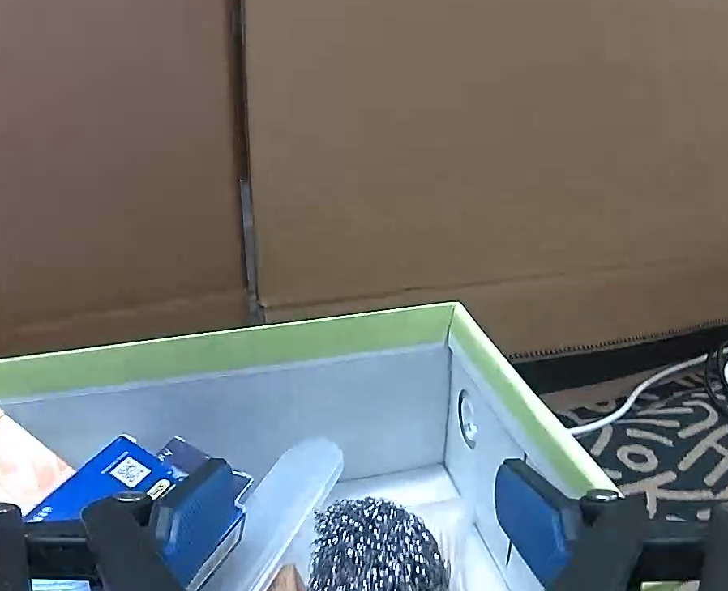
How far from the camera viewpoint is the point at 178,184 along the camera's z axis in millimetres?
271

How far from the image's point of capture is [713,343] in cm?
43.1

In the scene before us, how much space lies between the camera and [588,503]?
9.3cm

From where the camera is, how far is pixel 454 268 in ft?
1.08

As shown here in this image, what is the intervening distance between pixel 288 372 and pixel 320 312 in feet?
0.21

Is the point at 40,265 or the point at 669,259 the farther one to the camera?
the point at 669,259

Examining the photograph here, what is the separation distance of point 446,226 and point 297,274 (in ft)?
0.28

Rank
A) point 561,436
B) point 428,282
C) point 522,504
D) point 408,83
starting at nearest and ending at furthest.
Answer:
point 522,504 → point 561,436 → point 408,83 → point 428,282

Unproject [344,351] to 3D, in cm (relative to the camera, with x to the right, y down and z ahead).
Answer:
(-0.8, 2.4, 25.6)

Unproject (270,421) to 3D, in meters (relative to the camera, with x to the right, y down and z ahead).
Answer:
(-0.041, 0.055, 0.259)

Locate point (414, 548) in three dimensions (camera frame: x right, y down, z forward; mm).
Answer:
(17, 85, 191)

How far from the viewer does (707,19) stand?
329 mm

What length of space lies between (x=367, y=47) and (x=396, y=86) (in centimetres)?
2.4

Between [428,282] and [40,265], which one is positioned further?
[428,282]

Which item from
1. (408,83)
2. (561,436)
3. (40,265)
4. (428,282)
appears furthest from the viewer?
(428,282)

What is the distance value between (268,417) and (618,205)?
9.84 inches

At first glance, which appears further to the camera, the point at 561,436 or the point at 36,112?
the point at 36,112

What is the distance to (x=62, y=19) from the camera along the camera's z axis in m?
0.22

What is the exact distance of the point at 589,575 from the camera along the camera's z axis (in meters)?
0.07

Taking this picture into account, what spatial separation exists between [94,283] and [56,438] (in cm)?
7.7

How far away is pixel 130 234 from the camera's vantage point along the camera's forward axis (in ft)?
0.89

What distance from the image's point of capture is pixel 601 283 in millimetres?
371

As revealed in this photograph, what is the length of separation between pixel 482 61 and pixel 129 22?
0.18 metres
